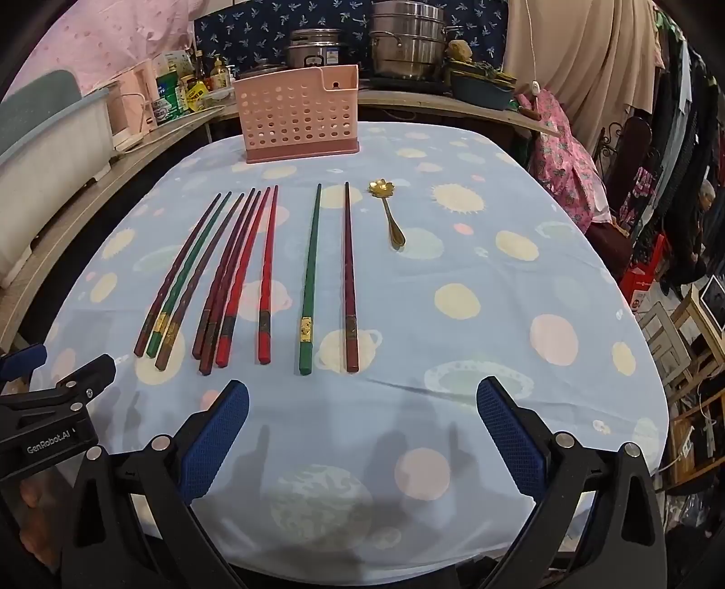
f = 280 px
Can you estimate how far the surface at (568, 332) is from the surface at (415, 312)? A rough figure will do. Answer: 5 in
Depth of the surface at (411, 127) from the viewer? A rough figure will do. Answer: 20 in
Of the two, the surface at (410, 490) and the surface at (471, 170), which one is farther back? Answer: the surface at (471, 170)
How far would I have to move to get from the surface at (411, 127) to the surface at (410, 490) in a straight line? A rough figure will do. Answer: 24 in
